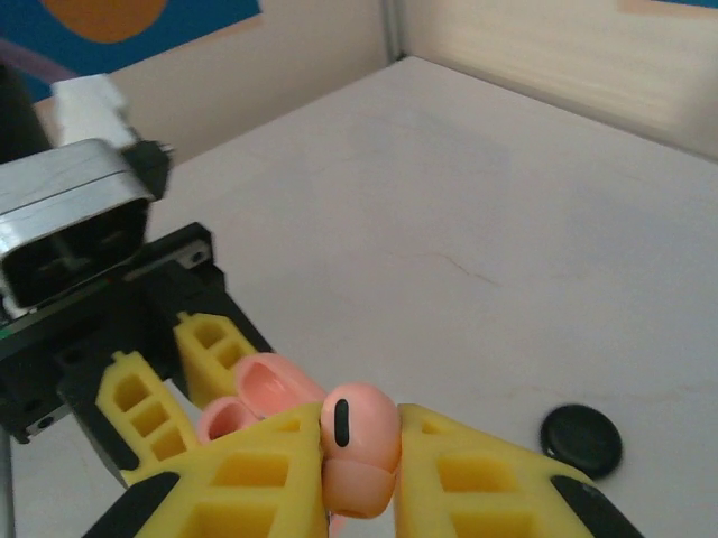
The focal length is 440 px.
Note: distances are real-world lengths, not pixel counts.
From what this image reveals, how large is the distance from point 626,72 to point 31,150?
0.60 meters

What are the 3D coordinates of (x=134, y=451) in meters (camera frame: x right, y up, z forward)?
(-0.068, -0.056, 0.134)

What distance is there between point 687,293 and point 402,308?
23.5cm

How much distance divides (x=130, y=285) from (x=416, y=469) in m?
0.14

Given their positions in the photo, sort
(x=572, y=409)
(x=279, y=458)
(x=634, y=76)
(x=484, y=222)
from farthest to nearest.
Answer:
(x=634, y=76), (x=484, y=222), (x=572, y=409), (x=279, y=458)

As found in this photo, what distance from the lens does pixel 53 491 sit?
1.097 ft

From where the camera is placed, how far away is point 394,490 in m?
0.08

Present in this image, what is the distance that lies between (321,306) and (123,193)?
1.003ft

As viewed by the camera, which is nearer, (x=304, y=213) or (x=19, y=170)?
(x=19, y=170)

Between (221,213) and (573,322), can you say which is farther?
(221,213)

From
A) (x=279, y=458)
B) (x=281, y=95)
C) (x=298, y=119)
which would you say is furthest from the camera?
(x=281, y=95)

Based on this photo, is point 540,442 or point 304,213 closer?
point 540,442

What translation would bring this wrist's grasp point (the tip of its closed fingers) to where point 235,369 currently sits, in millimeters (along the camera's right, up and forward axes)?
(-45, -2, 63)

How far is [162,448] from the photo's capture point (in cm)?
14.0

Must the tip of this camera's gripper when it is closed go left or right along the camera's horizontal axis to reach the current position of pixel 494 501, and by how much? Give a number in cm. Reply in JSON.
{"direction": "right", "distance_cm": 1.7}

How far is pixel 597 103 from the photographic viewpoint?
57.2cm

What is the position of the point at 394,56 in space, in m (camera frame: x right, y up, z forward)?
(0.070, 0.399, 0.822)

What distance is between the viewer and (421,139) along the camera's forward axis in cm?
58.6

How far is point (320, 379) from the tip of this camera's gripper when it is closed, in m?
0.28

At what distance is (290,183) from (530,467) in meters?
0.53

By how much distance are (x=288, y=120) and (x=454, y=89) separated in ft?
0.85

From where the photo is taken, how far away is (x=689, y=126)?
495mm

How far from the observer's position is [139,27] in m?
0.59

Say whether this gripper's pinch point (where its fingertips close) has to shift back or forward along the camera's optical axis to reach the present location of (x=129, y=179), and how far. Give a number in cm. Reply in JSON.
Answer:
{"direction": "forward", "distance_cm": 2.7}

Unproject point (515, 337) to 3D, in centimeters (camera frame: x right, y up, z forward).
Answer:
(12.9, -5.6, 35.8)

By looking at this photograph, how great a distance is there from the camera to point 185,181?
613 millimetres

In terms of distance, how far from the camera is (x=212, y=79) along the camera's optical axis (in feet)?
2.22
